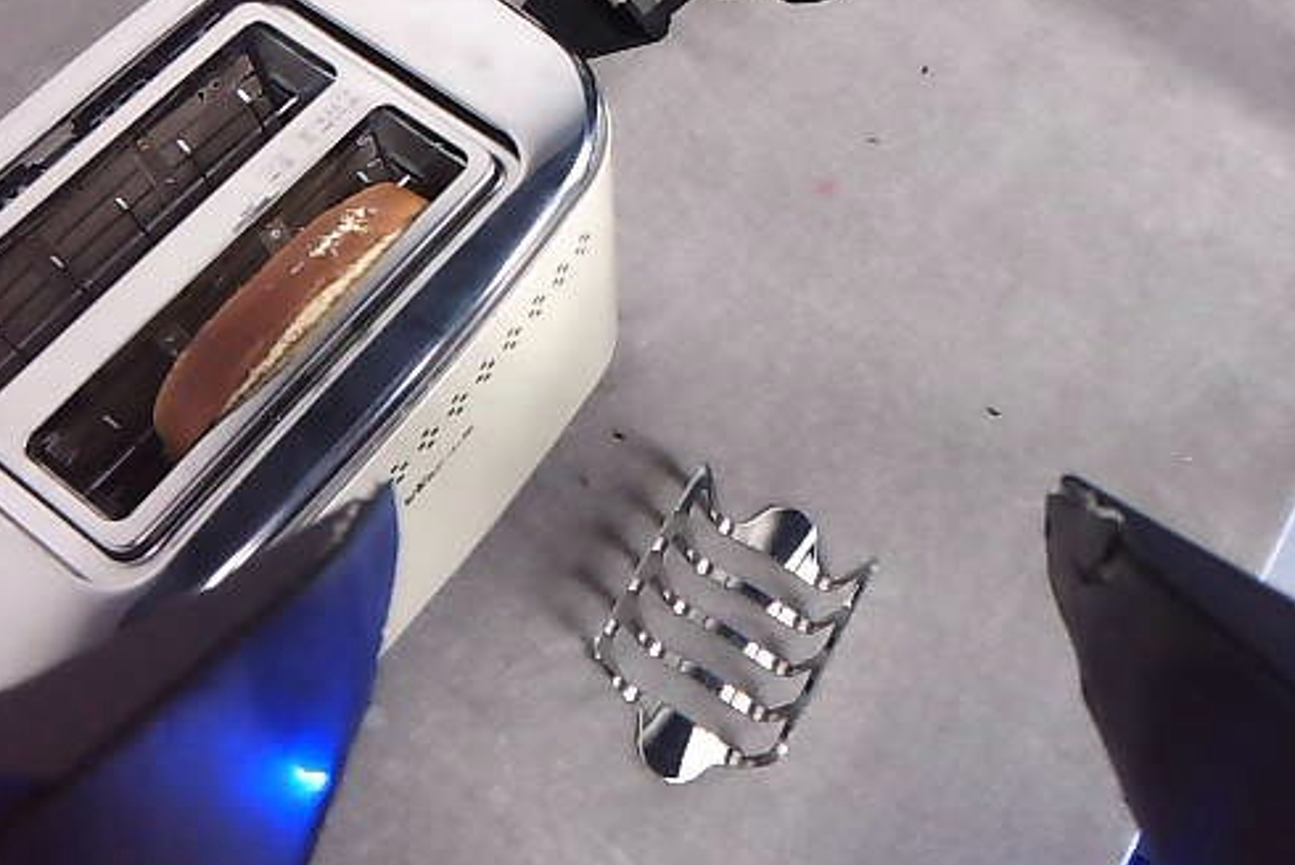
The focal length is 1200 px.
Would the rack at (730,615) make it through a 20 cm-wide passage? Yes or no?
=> Yes.
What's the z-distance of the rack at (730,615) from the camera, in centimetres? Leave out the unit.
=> 48.6
